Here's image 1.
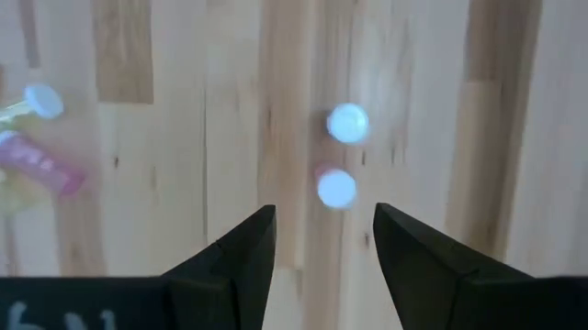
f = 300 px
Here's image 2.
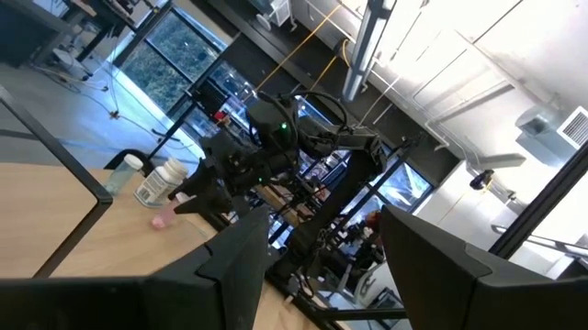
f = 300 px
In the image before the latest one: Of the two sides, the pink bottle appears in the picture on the left.
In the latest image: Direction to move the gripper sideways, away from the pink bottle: right.
